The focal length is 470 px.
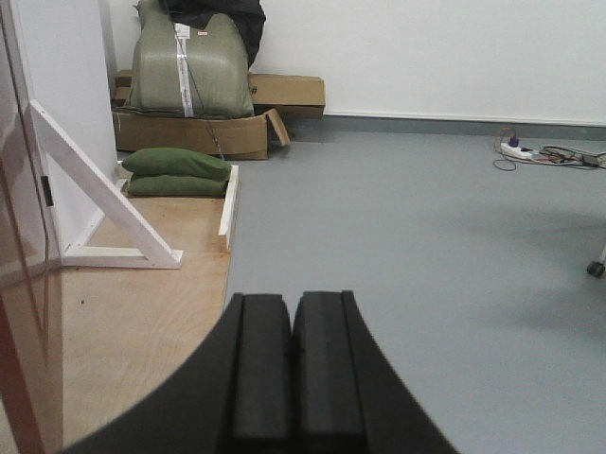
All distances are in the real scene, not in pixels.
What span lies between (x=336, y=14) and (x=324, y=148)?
77.7 centimetres

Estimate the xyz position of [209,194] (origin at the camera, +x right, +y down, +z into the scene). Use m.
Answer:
(-0.372, -0.060, 2.112)

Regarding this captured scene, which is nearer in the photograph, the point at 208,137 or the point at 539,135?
the point at 208,137

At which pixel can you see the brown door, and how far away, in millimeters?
(20,283), 830 millimeters

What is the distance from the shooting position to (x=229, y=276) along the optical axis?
1648 millimetres

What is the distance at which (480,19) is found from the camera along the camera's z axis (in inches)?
109.98

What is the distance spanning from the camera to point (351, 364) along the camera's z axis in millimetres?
96

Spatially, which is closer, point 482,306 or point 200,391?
point 200,391

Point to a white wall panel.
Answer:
[65, 85]

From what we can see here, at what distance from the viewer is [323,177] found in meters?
2.447

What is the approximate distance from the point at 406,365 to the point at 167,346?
674mm

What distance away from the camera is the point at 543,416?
3.948 ft

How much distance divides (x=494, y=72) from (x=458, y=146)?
50.6 cm

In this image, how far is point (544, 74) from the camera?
2973 millimetres

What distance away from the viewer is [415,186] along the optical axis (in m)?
2.397

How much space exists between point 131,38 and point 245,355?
3.040m

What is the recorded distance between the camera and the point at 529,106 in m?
3.082

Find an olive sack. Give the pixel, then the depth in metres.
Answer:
[184,72], 2.357 metres

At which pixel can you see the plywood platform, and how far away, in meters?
(143, 312), 1.442 meters

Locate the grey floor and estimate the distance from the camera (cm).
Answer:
[407,245], 189.8 cm

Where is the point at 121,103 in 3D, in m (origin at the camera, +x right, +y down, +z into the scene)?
(-0.911, -0.558, 2.521)

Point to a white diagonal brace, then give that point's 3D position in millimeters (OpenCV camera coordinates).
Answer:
[99,184], at (-606, -72, 1486)

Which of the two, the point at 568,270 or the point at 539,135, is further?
the point at 539,135
